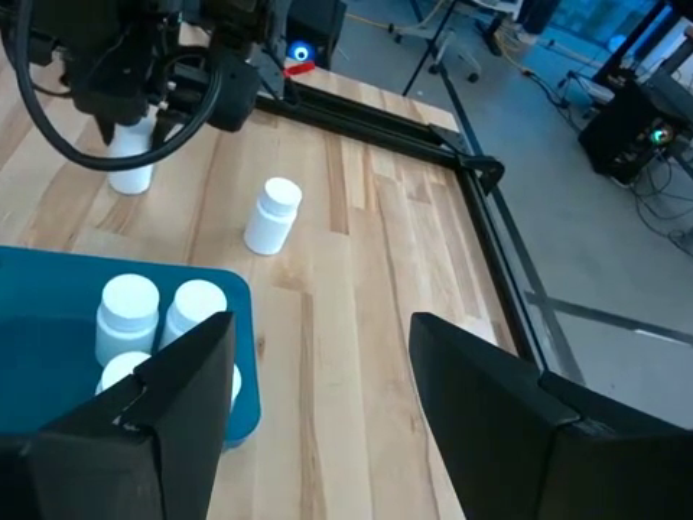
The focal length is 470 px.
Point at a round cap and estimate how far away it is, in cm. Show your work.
Position in the image: (129, 291)
Edges: (101, 302), (158, 302)
Apparent size = 158 - 101 = 57 px
Physical size ≈ 3.5 cm
Distance = focal length * physical size / apparent size = 470 * 3.5 / 57 = 28.9 cm
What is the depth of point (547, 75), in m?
4.012
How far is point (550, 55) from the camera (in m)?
4.316
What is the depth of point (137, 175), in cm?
44.0
